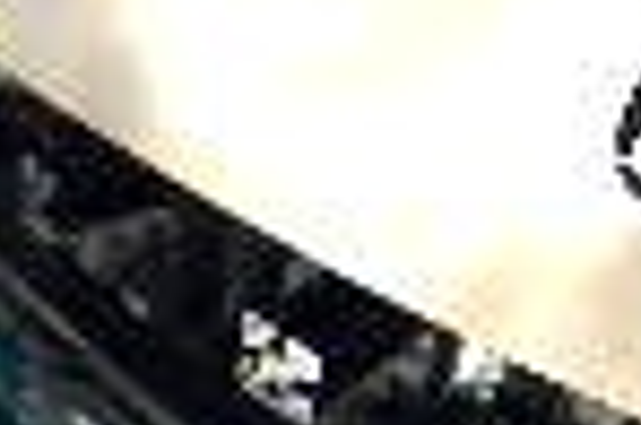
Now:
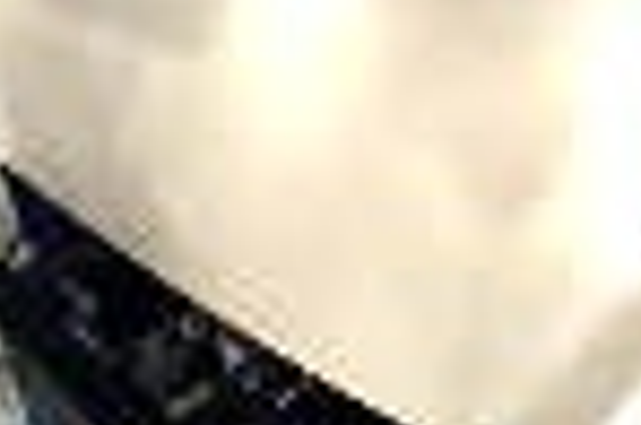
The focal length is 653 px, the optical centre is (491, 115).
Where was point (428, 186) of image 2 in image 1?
[411, 50]
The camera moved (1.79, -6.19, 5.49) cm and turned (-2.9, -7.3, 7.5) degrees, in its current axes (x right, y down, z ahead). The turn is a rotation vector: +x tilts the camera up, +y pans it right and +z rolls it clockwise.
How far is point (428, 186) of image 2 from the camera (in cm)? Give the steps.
In image 1: (411, 50)
Lens distortion: small
Corrected for the turn = (411, 50) rotated by (2.9, 7.3, -7.5) degrees = (484, 23)
Shift in y = 23 - 186 = -163 px
Pixels from centre = 23 - 115 = -92 px
Depth = (focal length · move down - pixels from centre · move ahead) / shift = (653 · (-6.19) - (-92) · 5.49) / (-163) = (-4042.07 - (-505.08)) / (-163) = -3536.99 / (-163) = 21.7 cm
